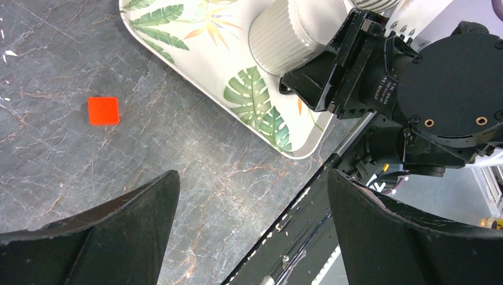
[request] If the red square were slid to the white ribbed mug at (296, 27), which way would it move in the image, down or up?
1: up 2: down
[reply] 1
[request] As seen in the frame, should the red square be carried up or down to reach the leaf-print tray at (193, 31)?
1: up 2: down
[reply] 1
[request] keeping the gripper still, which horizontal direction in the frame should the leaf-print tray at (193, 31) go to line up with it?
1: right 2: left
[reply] 1
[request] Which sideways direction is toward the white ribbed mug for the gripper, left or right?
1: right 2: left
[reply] 1
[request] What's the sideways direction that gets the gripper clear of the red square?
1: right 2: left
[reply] 1
